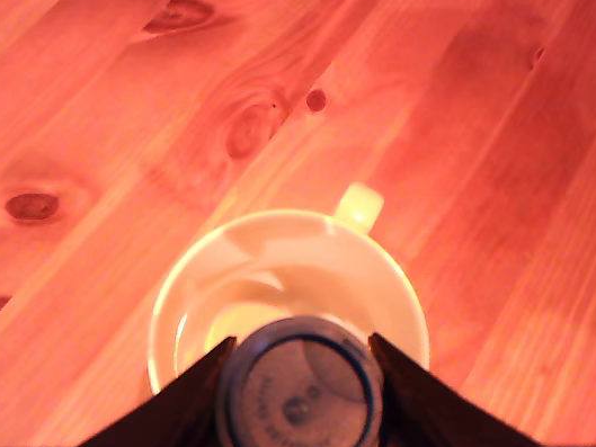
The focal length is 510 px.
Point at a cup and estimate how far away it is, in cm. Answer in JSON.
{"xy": [273, 265], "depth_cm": 18.5}
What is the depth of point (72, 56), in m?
0.268
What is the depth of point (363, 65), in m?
0.279
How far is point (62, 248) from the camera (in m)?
0.235
